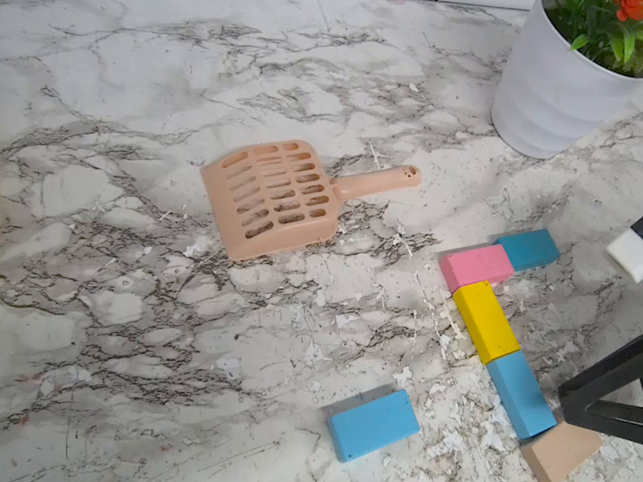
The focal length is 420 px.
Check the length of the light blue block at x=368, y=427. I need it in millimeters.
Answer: About 58 mm
